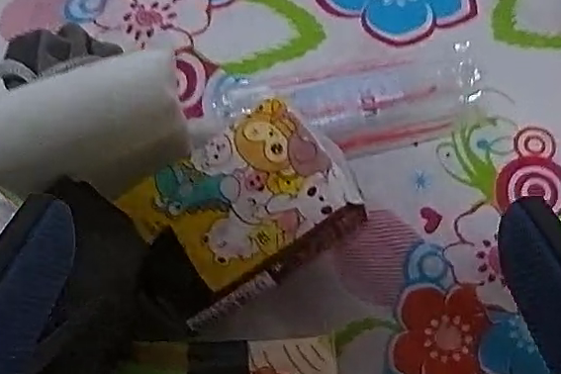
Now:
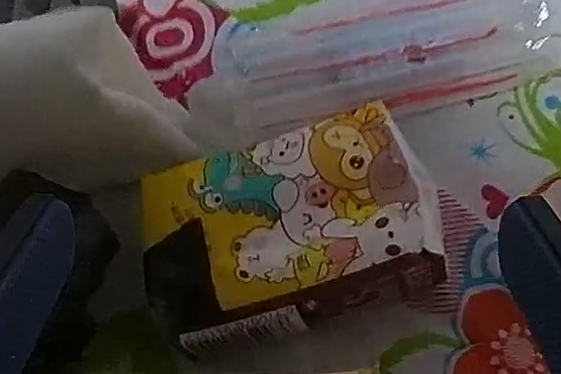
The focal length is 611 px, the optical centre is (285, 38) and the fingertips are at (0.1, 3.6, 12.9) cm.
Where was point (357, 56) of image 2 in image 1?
[322, 107]
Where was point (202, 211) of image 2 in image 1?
[169, 219]
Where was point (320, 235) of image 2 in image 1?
[266, 213]
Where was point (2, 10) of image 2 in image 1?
[27, 54]
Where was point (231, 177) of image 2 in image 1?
[181, 186]
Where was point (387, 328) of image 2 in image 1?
[339, 312]
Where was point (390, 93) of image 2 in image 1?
[347, 137]
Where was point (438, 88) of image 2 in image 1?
[388, 133]
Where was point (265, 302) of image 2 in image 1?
[243, 276]
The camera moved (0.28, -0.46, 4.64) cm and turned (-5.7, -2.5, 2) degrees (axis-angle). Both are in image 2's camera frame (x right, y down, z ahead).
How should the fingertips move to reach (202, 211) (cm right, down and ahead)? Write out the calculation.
Match in image 1: (169, 219)
Lens distortion: small
Without the rotation = (169, 219) rotated by (5.7, 2.5, -2) degrees = (204, 157)
Parallax in y = 157 − 211 = -54 px
Pixels from centre = 157 − 38 = 119 px
Depth = (focal length × move down − pixels from centre × move ahead) / parallax = (611 × (-0.46) − 119 × 4.64) / (-54) = (-281.06 − 552.16) / (-54) = -833.22 / (-54) = 15.4 cm
Right of the camera ≈ -2.2 cm
Down from the camera ≈ 4.5 cm
Offset = (right, down, depth) − fingertips = (-2.2, 4.5, 15.4) − (0.1, 3.6, 12.9) = (-2.3, 0.9, 2.5) cm
Between the fingers? no
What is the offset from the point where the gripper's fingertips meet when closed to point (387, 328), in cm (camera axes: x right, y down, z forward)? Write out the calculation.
Match in image 1: (339, 312)
Lens distortion: significant, but it mostly cancels in the depth
Without the rotation = (339, 312) rotated by (5.7, 2.5, -2) degrees = (372, 241)
Parallax in y = 241 − 328 = -87 px
Pixels from centre = 241 − 38 = 203 px
Depth = (focal length × move down − pixels from centre × move ahead) / parallax = (611 × (-0.46) − 203 × 4.64) / (-87) = (-281.06 − 941.92) / (-87) = -1222.98 / (-87) = 14.1 cm
Right of the camera ≈ 2.6 cm
Down from the camera ≈ 7.4 cm
Offset = (right, down, depth) − fingertips = (2.6, 7.4, 14.1) − (0.1, 3.6, 12.9) = (2.5, 3.8, 1.2) cm
Between the fingers? no
